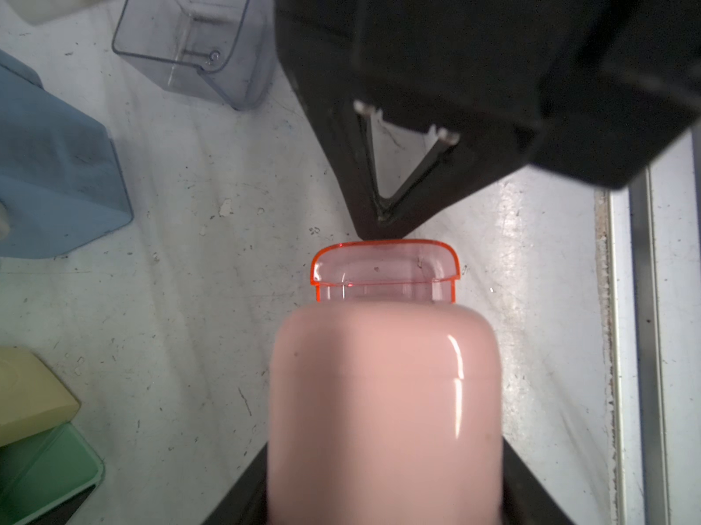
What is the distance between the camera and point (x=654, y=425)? Its depth is about 11.6 centimeters.
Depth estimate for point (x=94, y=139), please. That's 14.5 centimeters.
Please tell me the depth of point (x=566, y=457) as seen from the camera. 11.9 centimeters.
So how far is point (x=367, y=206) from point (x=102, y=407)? Close to 15.4 centimeters.
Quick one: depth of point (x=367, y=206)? Point (x=367, y=206) sits about 10.4 centimeters away.
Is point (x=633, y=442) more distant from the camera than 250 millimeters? No
